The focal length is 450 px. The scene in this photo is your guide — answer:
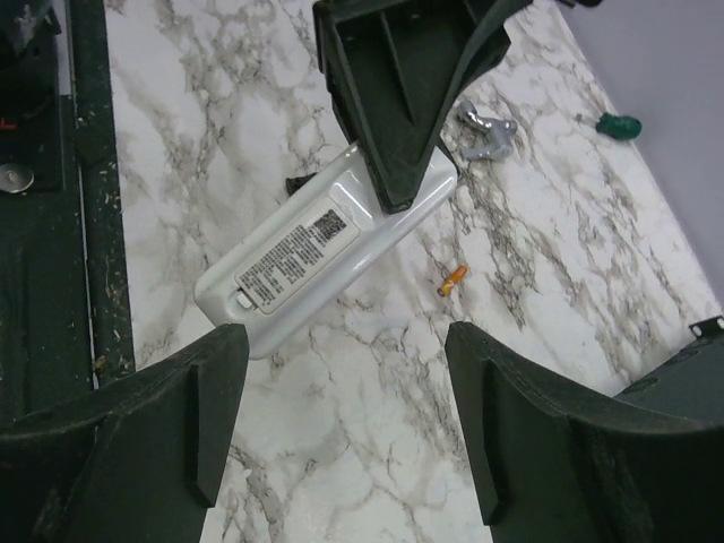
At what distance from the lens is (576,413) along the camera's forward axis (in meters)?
0.071

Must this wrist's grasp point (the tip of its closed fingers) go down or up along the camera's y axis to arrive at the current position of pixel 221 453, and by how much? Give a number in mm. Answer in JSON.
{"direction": "down", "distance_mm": 29}

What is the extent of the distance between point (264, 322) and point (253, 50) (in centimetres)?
44.8

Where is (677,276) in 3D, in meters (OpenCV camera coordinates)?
(0.419, 0.004, 0.589)

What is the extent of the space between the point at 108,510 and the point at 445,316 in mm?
412

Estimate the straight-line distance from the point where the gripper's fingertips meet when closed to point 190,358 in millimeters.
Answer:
56

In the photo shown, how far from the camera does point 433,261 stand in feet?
1.582

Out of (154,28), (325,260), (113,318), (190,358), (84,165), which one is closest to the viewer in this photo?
(190,358)

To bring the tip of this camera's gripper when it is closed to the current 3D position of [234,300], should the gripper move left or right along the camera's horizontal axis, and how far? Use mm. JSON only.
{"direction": "left", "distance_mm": 50}

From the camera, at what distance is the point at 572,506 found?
63 mm

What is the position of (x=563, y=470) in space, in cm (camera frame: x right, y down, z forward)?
(2.8, 2.8, 6.2)

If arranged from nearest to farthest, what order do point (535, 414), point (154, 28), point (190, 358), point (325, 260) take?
1. point (535, 414)
2. point (190, 358)
3. point (325, 260)
4. point (154, 28)

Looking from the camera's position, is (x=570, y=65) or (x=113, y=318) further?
(x=570, y=65)

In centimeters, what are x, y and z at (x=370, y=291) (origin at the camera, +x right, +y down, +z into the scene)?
(0.5, 1.7, 44.5)

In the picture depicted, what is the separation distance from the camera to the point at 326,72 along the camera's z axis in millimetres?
217

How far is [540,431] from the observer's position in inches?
2.80

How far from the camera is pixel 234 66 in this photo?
0.506 meters

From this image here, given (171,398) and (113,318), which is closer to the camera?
(171,398)

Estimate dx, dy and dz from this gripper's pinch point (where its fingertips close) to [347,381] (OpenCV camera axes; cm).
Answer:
(-1.0, 7.8, 25.4)

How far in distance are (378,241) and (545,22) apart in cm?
74.2

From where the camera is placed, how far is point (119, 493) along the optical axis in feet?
0.226

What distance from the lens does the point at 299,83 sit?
0.524 metres

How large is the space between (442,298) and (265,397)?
0.673 ft

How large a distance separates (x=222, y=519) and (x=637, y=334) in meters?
0.490

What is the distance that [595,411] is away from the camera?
72 millimetres

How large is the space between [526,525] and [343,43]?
184 millimetres

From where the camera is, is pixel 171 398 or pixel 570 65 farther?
pixel 570 65
